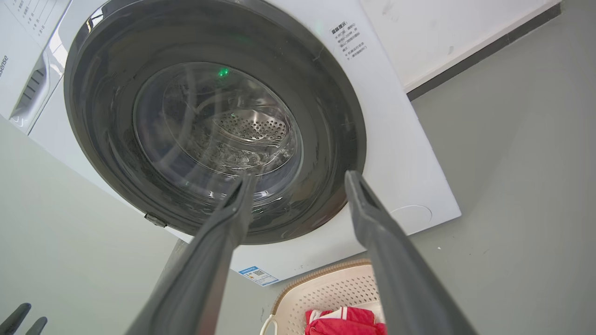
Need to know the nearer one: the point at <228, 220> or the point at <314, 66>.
the point at <228, 220>
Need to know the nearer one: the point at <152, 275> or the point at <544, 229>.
the point at <544, 229>
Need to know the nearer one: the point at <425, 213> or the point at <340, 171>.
the point at <340, 171>
